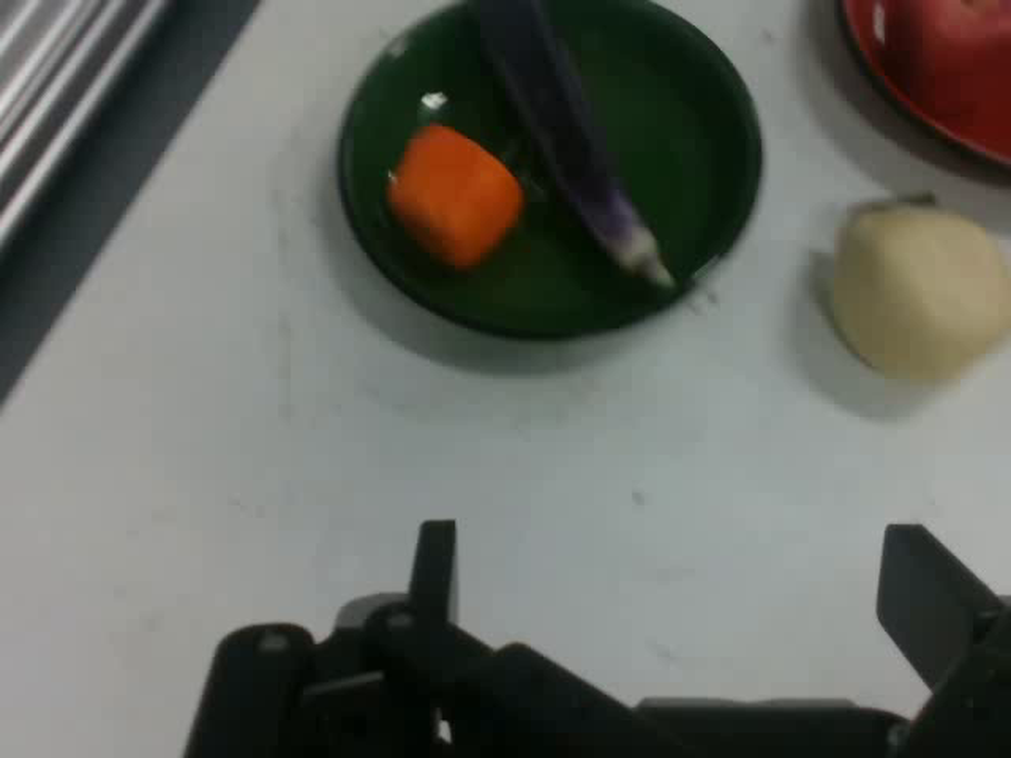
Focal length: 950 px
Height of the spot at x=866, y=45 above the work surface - 2cm.
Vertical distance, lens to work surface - 44cm.
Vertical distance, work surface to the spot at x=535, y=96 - 4cm.
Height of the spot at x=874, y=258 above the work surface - 5cm.
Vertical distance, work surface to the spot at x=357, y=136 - 3cm.
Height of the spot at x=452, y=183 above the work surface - 5cm.
